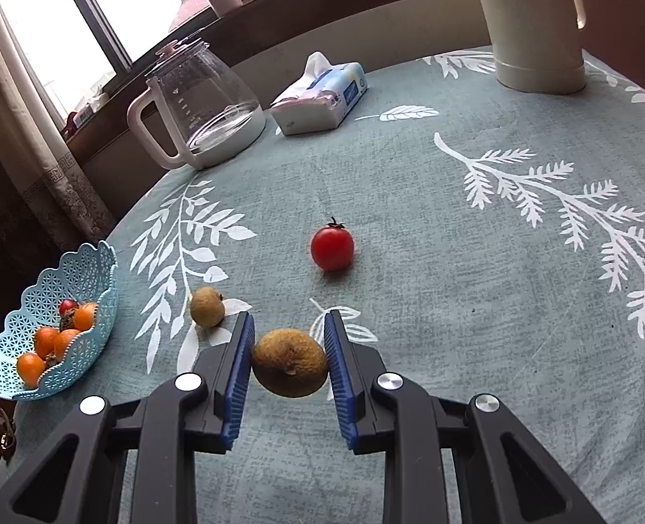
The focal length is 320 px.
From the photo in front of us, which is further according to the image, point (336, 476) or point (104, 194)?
point (104, 194)

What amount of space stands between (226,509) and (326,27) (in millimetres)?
707

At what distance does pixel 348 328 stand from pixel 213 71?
42.6cm

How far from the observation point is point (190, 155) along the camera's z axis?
0.456 meters

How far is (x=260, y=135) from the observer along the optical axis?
0.479 metres

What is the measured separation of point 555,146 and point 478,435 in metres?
0.248

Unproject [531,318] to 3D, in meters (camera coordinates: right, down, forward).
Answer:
(0.106, 0.030, 0.138)

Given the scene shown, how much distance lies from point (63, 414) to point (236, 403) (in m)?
0.269

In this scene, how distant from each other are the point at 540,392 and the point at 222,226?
30.3cm

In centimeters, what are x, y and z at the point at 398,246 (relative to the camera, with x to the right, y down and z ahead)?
(5.0, -1.0, 21.0)

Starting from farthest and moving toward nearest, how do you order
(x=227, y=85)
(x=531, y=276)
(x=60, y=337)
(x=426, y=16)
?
(x=426, y=16) → (x=227, y=85) → (x=60, y=337) → (x=531, y=276)

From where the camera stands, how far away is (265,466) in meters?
0.137

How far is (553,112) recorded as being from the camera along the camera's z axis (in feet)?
0.755

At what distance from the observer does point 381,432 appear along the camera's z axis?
0.227 feet

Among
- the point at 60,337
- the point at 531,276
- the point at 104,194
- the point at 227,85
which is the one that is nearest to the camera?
the point at 531,276

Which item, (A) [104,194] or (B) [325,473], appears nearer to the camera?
(B) [325,473]

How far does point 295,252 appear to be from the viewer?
248 millimetres

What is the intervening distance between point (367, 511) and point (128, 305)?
0.963ft

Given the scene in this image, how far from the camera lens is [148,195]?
18.60 inches

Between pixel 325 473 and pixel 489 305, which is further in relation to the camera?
pixel 489 305

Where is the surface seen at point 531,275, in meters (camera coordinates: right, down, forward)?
(0.116, 0.009, 0.153)

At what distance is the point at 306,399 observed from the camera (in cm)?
16.1

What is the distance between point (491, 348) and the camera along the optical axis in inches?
5.48
